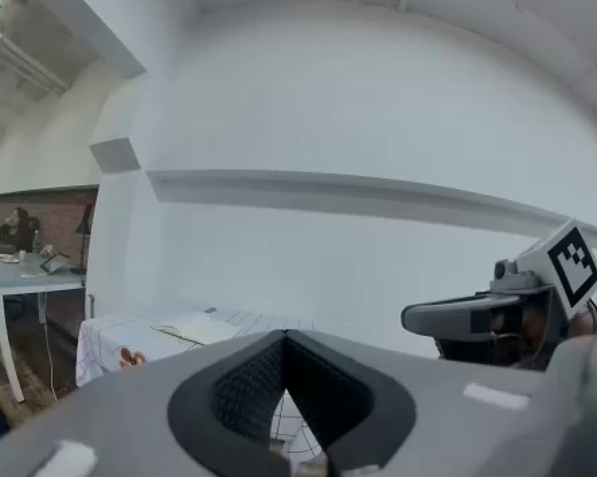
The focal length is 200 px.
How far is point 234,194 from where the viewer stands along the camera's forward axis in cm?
111.4

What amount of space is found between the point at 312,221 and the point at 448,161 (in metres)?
0.80

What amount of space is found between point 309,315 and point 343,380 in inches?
40.27

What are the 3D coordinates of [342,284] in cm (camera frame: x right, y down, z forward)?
(22.8, 23.9, 103.6)

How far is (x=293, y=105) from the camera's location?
97.8 cm

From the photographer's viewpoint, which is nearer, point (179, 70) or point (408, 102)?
point (408, 102)

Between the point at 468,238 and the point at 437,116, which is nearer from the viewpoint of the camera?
the point at 437,116

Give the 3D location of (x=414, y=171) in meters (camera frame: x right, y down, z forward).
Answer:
(0.578, -0.330, 0.907)

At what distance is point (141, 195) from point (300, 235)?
3.155ft

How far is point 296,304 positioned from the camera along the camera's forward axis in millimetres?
1038

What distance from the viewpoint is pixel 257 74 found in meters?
1.02

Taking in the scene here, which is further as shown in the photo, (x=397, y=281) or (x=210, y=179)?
(x=210, y=179)

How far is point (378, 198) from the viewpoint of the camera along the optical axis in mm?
1070

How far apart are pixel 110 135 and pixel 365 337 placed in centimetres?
185.7

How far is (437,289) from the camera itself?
3.291 feet

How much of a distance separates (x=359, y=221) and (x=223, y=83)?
1.17 m

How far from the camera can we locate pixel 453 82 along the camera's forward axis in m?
0.95

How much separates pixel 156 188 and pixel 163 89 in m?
0.67

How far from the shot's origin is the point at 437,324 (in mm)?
145

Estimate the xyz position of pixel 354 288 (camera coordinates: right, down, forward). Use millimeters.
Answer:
(292, 260, 1031)

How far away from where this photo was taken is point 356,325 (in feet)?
3.32
